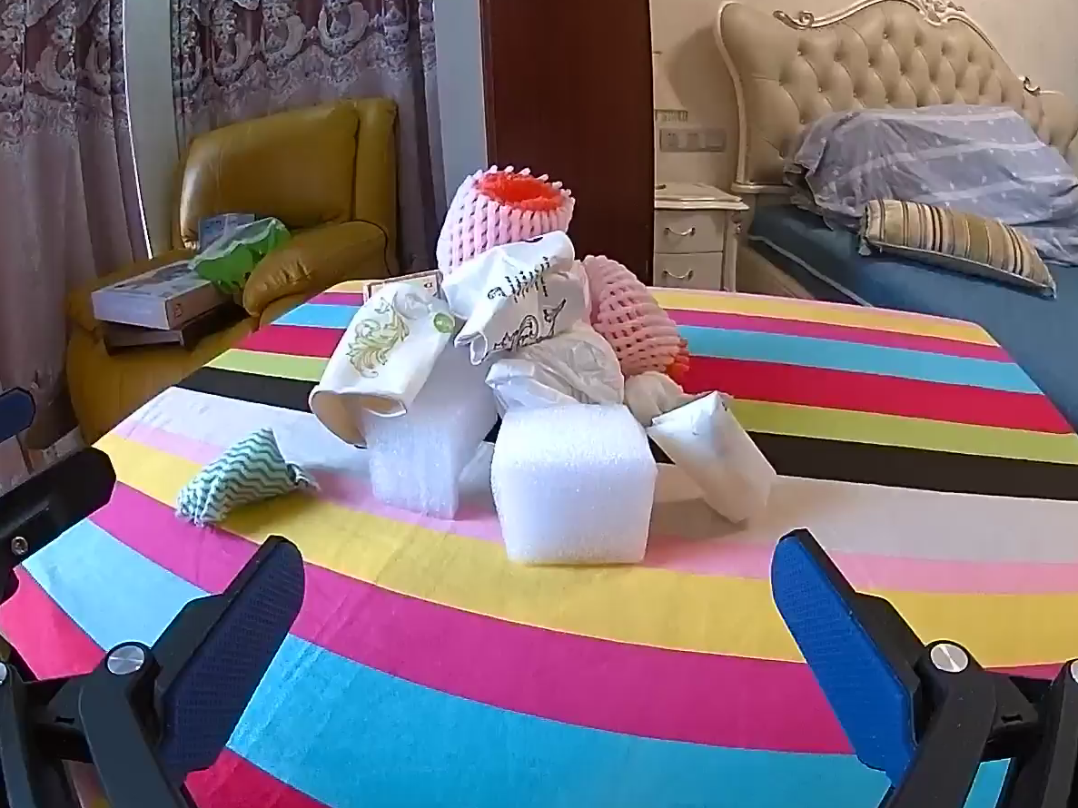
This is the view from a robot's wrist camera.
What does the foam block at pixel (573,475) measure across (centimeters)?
About 7.1 cm
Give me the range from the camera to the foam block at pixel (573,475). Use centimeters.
About 23.4 cm
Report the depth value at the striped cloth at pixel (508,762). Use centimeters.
About 16.5 cm
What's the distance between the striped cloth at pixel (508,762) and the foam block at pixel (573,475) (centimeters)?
About 12.0 cm
